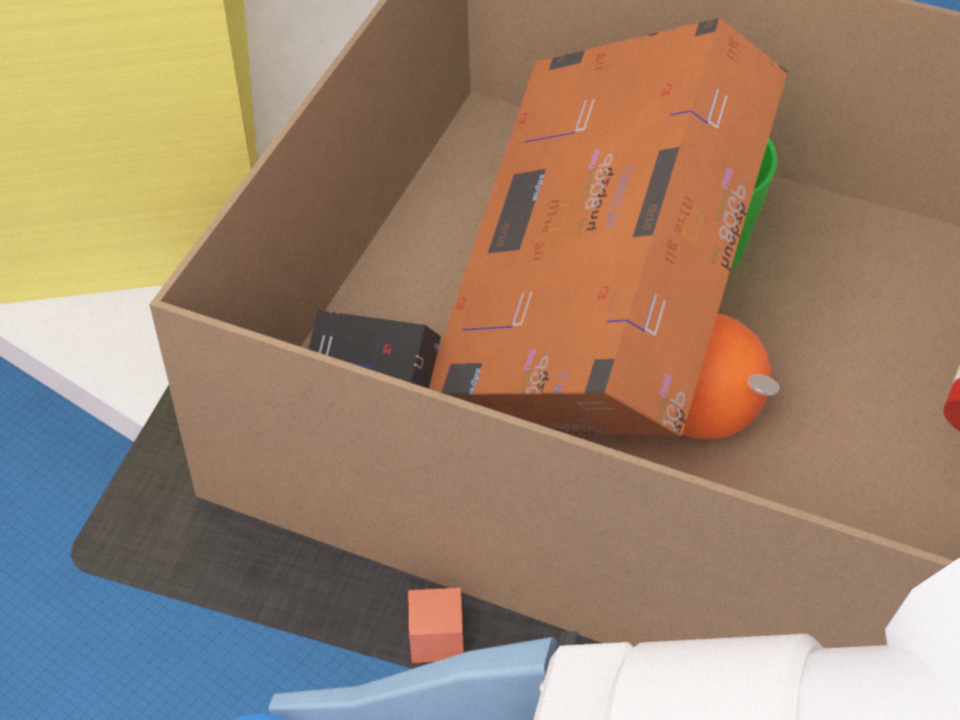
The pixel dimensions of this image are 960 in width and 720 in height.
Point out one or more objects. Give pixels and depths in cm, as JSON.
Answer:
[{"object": "coin", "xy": [763, 384], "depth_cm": 100.4}, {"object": "box", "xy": [613, 233], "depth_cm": 95.9}]

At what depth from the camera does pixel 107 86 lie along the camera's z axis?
1028 mm

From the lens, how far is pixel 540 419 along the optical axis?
3.292ft

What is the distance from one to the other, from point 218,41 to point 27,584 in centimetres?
118.2

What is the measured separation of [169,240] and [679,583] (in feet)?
1.404

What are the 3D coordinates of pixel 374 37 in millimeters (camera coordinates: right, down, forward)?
(-65, -200, 1078)

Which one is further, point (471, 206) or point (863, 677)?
point (471, 206)

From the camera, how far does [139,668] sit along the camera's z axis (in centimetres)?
196.4

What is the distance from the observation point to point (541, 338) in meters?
0.969

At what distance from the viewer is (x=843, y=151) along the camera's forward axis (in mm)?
1169

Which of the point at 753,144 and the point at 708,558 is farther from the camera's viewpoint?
the point at 753,144

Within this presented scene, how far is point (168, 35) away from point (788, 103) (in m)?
0.415

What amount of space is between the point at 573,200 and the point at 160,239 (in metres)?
0.290

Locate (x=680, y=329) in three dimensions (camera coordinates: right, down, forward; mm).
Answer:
(109, -17, 944)

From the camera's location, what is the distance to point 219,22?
3.295 ft

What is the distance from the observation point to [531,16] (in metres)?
1.197

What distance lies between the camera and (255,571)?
3.305ft
